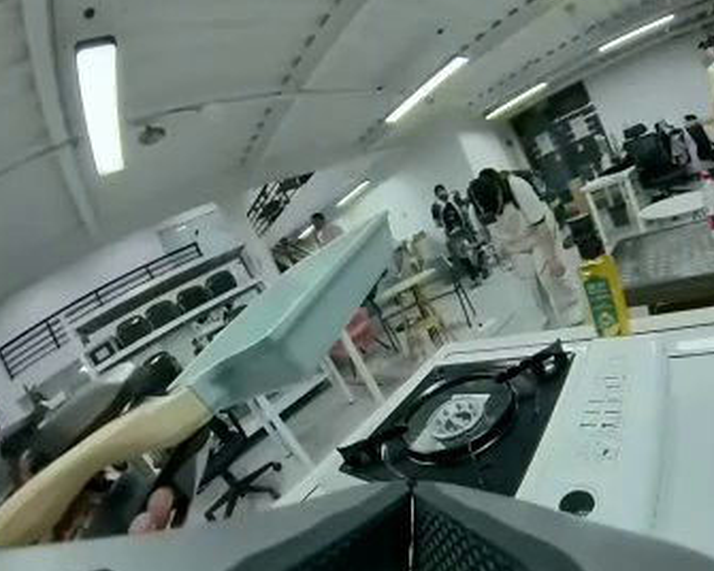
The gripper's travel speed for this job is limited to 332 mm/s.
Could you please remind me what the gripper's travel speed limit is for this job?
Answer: 332 mm/s
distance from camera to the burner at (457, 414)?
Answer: It's 1.1 ft away.
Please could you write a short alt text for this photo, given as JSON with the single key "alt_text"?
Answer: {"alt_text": "A light blue pan with a pale handle held up beside a white stove in a large, busy room"}
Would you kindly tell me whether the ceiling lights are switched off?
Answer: No, they are on.
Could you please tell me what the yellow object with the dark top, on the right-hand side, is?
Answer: It is a yellow bottle with a dark cap.
